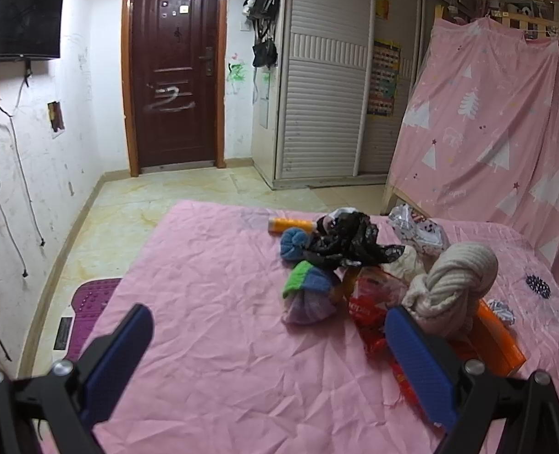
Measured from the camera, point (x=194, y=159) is 2532 mm away.
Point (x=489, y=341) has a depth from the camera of 168 mm.
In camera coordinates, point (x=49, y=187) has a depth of 1152 mm.
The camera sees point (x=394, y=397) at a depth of 160 mm.
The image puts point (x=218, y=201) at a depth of 2030 mm.
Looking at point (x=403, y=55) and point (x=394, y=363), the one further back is point (x=403, y=55).
